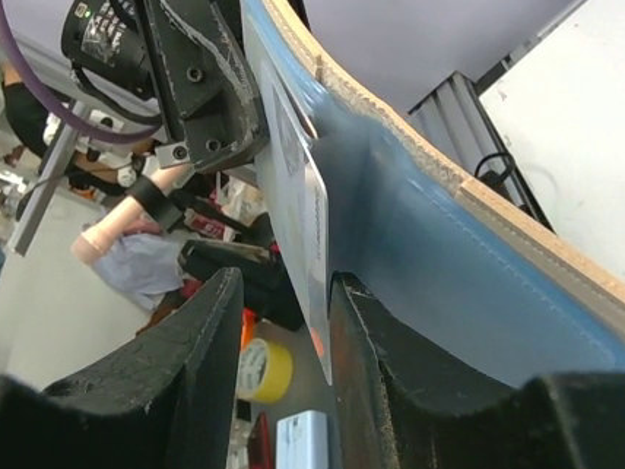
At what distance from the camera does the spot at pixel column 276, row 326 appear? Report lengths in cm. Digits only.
89.8

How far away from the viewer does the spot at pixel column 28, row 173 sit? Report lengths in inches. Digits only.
110.0

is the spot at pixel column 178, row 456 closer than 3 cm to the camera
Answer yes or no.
No

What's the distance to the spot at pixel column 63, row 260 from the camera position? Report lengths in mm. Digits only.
2690

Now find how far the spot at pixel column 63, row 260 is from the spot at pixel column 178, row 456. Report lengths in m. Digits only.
2.871

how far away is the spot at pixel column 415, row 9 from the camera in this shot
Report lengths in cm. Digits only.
70.3

